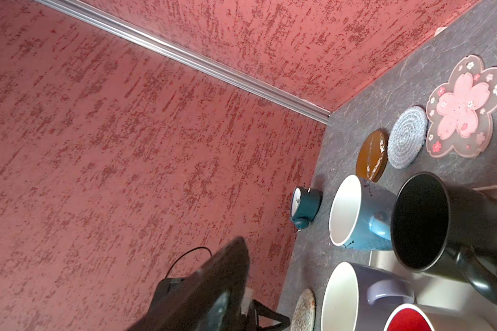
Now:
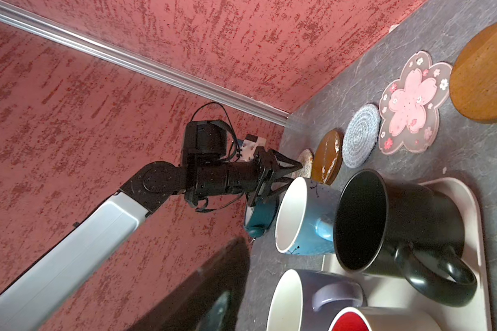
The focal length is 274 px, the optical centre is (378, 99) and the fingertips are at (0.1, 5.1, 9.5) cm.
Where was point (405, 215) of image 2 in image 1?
[464, 219]
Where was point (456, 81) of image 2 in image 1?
out of view
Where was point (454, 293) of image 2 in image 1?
out of view
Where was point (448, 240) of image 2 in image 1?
out of view
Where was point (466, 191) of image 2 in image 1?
out of view
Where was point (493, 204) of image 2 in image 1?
out of view
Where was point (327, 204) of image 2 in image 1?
[380, 203]
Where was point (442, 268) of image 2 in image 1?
out of view
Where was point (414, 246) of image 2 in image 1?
[474, 250]
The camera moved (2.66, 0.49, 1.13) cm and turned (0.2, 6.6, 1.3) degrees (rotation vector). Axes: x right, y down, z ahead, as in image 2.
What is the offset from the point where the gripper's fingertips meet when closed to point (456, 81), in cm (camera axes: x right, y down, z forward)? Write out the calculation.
Same point in image 1: out of view, so can't triangulate
Depth ≈ 32.7 cm
Right of the camera = (x - centre x) * depth / focal length = (456 - 378) * 32.7 / 274 = 9.3 cm
Down from the camera = (y - centre y) * depth / focal length = (81 - 99) * 32.7 / 274 = -2.1 cm
Offset = (right, down, depth) - fingertips = (9.3, -2.1, 32.7) - (0.1, 5.1, 9.5) = (9.2, -7.2, 23.2) cm
Between the fingers? no
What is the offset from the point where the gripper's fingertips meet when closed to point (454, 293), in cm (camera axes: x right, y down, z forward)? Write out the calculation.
Same point in image 1: out of view, so can't triangulate
Depth ≈ 18.8 cm
Right of the camera ≈ 5.3 cm
Down from the camera ≈ 12.4 cm
Offset = (right, down, depth) - fingertips = (5.3, 12.4, 18.8) - (0.1, 5.1, 9.5) = (5.2, 7.3, 9.3) cm
Between the fingers? no
